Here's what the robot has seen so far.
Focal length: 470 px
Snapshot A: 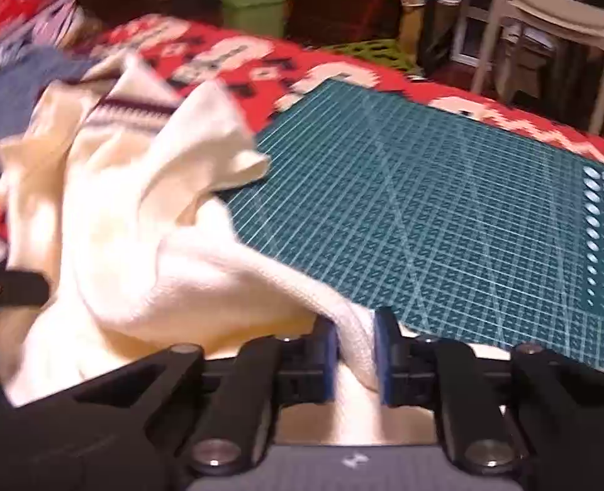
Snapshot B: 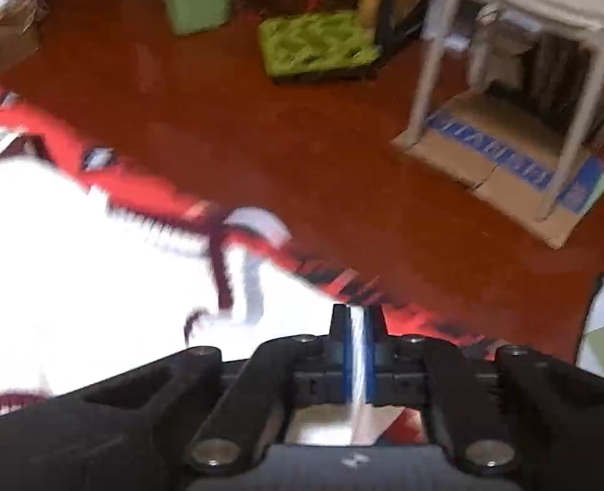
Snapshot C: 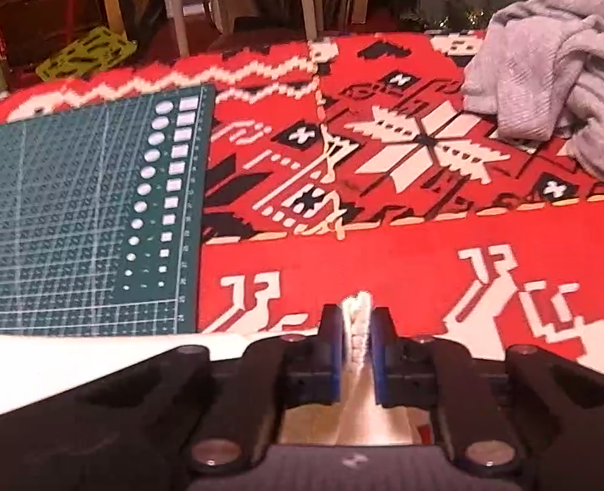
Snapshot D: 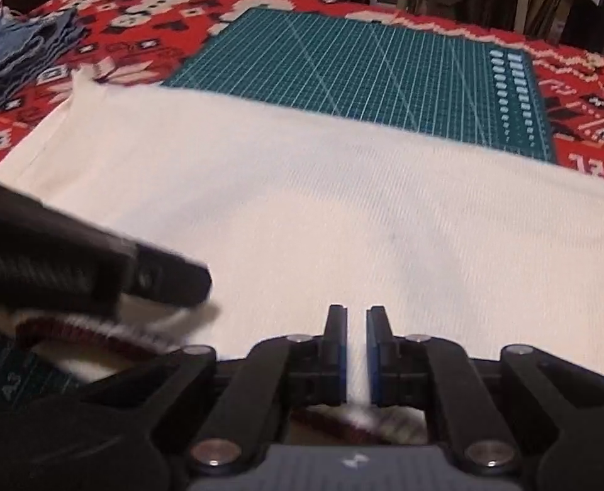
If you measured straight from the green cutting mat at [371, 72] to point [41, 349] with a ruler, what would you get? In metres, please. 0.309
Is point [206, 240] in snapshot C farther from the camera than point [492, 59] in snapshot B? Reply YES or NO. NO
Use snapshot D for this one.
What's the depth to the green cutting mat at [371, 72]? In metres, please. 0.358
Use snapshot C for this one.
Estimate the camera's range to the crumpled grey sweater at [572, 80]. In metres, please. 0.230
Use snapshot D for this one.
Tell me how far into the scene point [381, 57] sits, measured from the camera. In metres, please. 0.380
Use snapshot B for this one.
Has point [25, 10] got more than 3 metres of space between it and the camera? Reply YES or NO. NO
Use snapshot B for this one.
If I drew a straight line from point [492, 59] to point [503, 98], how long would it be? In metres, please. 0.114
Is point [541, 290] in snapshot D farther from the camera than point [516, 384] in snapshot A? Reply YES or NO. YES
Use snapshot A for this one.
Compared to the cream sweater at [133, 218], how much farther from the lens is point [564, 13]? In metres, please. 0.727
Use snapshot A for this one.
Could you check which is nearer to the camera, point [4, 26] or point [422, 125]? point [422, 125]
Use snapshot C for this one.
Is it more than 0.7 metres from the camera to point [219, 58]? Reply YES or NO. NO
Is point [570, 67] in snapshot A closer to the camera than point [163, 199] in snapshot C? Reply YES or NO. NO
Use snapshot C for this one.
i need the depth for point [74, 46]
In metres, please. 1.360
